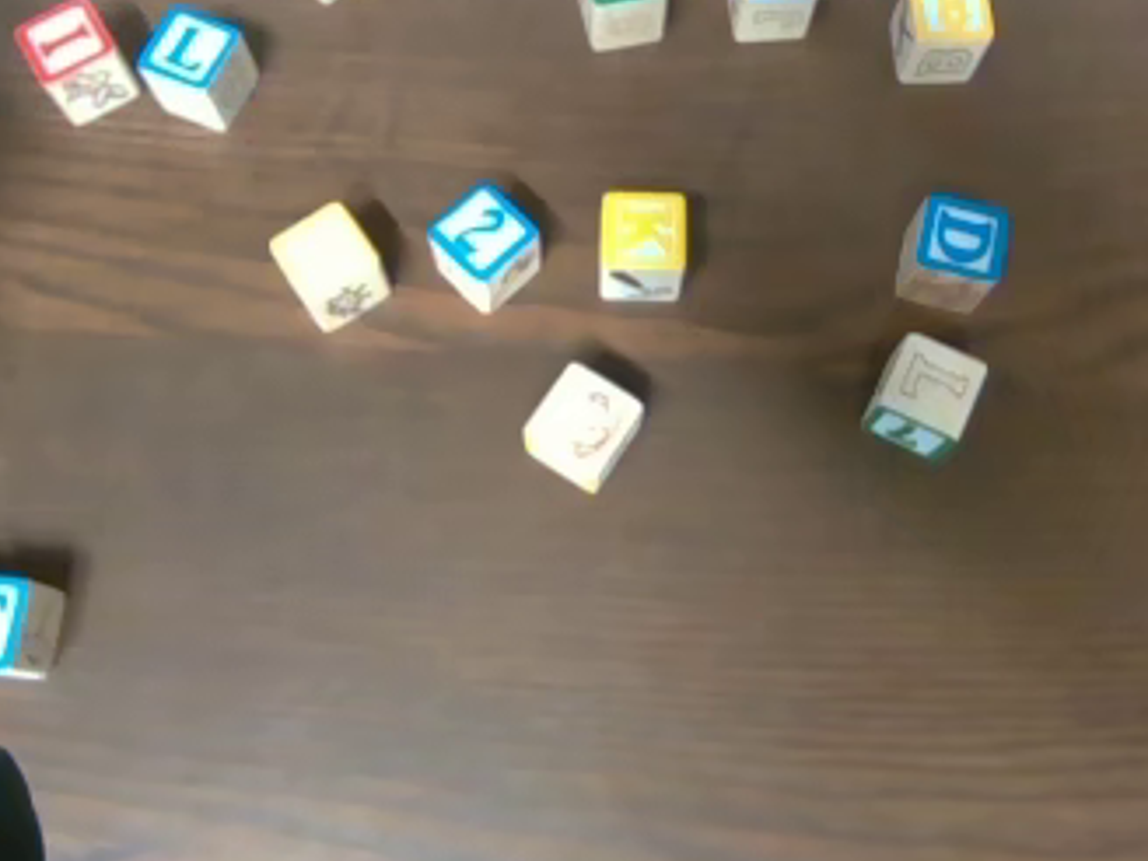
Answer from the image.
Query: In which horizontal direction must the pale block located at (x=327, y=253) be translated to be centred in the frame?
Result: right
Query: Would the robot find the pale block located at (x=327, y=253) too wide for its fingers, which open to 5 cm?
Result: nope
